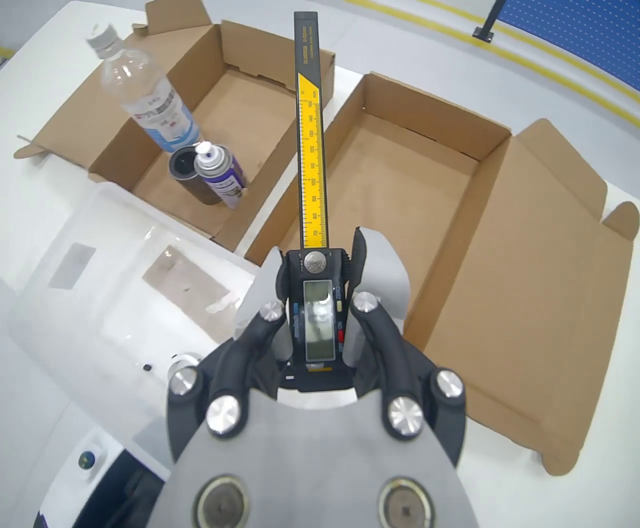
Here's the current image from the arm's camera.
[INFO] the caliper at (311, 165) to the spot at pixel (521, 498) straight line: 43.5cm
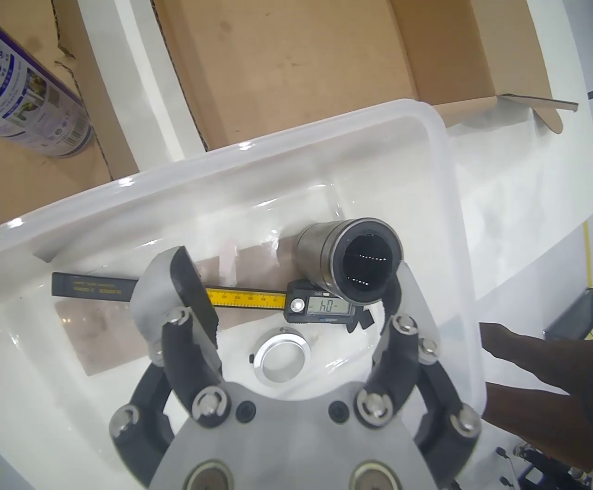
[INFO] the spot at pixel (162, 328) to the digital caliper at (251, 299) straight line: 9.4cm
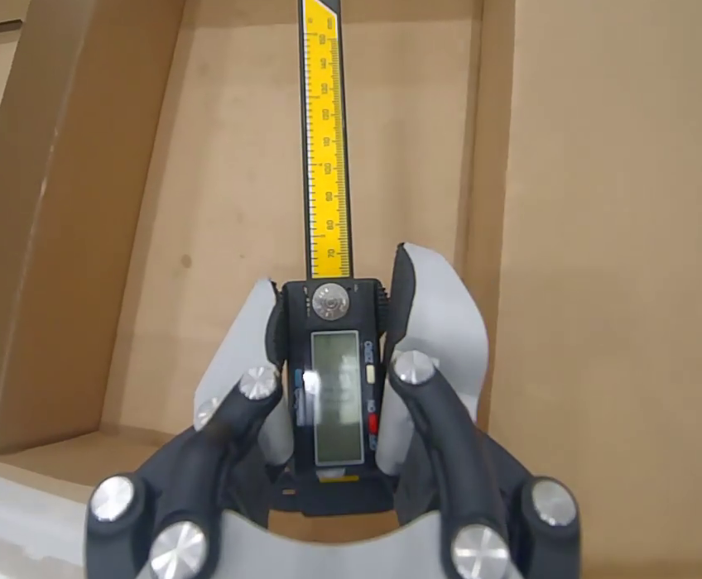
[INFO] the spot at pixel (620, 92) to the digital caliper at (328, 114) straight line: 12.6cm
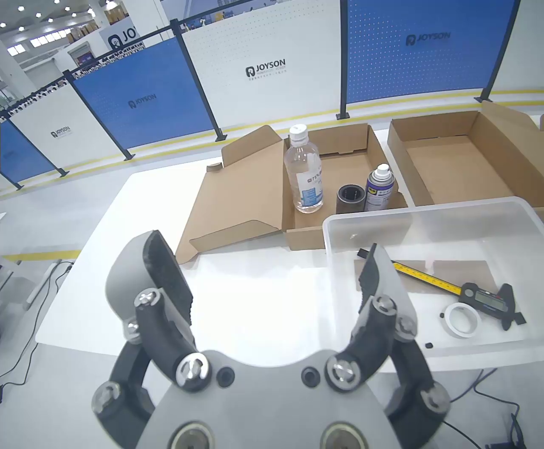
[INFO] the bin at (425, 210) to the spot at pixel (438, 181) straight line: 21.4cm
